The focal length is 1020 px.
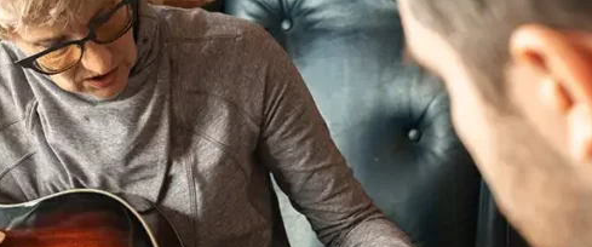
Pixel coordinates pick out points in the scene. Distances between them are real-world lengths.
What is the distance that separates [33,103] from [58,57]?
0.17 m

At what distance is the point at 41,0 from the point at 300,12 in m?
0.74

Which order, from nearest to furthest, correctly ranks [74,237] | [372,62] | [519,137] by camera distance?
[519,137] → [74,237] → [372,62]

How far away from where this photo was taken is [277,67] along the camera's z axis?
4.98 feet

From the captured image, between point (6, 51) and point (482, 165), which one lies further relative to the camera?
point (6, 51)

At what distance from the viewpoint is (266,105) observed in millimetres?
1501

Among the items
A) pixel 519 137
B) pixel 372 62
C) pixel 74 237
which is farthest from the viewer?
pixel 372 62

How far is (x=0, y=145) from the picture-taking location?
1.49 m

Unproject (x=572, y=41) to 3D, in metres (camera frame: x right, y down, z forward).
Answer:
(0.14, -0.04, 0.51)

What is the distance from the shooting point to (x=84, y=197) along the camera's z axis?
4.69 feet

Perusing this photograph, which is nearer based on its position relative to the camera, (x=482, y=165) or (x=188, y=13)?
(x=482, y=165)

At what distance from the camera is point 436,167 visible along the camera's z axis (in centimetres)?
189

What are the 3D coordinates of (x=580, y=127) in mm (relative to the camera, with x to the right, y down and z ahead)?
(146, 2, 525)

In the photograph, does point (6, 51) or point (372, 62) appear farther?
point (372, 62)

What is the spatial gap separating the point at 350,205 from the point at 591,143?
40.2 inches

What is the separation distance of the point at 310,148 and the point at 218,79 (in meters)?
0.17

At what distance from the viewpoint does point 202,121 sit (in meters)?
1.48

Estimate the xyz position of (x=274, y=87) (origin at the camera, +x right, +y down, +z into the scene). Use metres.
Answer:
(-0.03, -0.05, 1.50)

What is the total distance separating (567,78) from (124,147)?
1.02 metres

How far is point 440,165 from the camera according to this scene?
74.1 inches

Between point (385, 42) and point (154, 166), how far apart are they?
0.59 meters

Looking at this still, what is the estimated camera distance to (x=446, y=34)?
572 mm

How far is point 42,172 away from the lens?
1496mm
